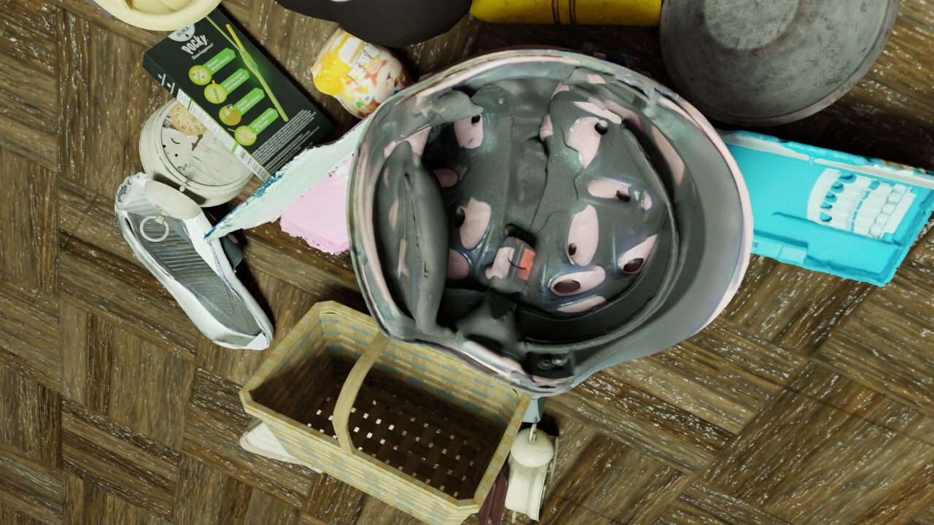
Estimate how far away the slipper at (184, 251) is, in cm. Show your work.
Edges: (129, 176), (254, 349)
True size parallel to the image plane: about 23.5 cm
Size in the image = sqrt((254 - 129)^2 + (349 - 176)^2) = 213 px
Focal length: about 670 px
Depth = focal length * true size / size in the image = 670 * 23.5 / 213 = 73.9 cm
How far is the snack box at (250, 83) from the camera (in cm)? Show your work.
Edges: (174, 31), (298, 153)
True size parallel to the image plane: about 15.6 cm
Size in the image = sqrt((298 - 174)^2 + (153 - 31)^2) = 174 px
Depth = focal length * true size / size in the image = 670 * 15.6 / 174 = 60.1 cm
